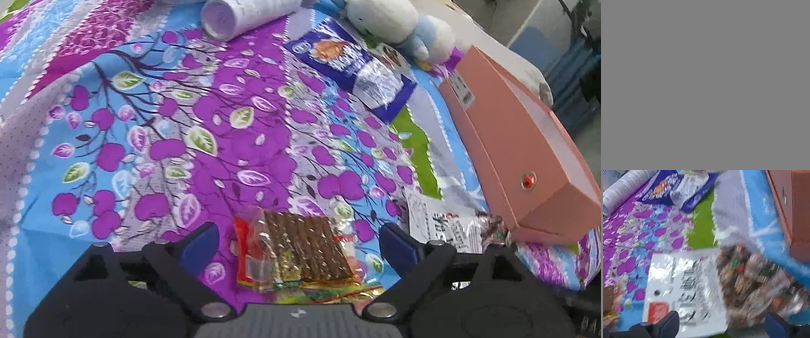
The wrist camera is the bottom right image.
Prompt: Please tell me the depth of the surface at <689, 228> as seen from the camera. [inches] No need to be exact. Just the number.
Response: 12

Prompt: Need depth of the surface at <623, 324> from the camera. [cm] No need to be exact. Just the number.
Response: 22

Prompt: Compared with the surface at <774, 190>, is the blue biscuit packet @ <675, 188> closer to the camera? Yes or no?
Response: No.

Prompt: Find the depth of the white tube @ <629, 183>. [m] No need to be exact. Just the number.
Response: 0.47

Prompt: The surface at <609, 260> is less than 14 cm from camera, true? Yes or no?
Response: No.

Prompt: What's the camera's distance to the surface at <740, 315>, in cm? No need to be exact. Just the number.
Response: 18

